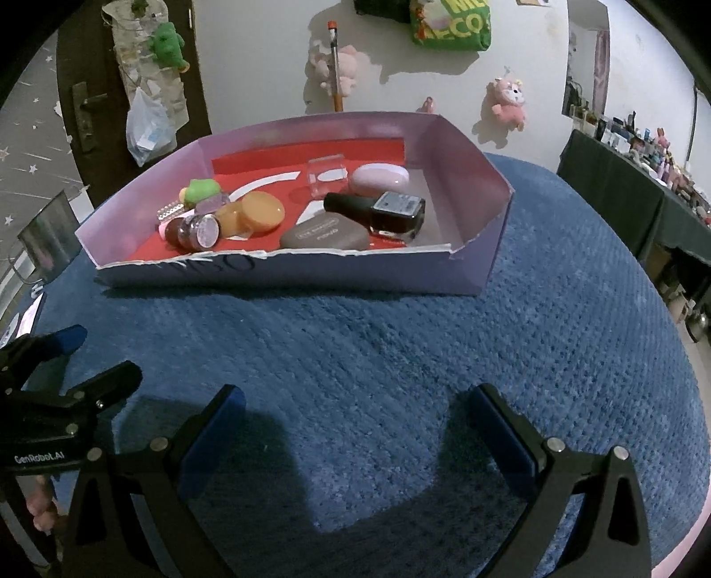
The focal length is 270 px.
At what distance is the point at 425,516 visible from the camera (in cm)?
7.9

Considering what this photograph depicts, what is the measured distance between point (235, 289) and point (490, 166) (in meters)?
0.168

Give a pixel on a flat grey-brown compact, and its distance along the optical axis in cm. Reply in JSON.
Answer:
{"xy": [326, 234], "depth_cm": 16.0}

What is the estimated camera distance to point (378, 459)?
0.097 m

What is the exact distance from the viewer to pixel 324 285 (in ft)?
0.497

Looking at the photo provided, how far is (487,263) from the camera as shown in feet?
0.423

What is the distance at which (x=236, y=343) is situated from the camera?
0.137m

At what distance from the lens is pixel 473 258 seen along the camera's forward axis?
12.4 cm

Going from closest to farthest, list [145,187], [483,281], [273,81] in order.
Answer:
[483,281] → [145,187] → [273,81]

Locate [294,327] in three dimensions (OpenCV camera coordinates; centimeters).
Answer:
(-3.3, 1.0, 14.2)

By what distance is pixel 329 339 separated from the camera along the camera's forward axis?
13.6cm

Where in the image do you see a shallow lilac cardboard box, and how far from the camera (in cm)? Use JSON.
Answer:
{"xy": [288, 270], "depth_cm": 13.8}

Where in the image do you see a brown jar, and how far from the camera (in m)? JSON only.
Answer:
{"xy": [196, 231], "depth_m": 0.175}

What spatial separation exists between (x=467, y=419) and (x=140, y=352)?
0.627ft

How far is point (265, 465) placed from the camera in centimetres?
9.6

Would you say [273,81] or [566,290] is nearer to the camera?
[566,290]

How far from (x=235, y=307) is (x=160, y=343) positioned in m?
0.057

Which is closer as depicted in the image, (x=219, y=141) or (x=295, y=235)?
(x=295, y=235)

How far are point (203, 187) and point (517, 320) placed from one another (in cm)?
29.4

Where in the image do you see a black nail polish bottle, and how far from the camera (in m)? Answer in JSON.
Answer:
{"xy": [378, 211], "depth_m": 0.176}

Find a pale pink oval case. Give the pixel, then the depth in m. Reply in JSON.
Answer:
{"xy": [379, 178], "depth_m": 0.210}

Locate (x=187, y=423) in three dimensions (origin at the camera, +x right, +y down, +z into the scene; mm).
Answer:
(-57, 39, 74)

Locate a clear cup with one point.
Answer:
[326,175]
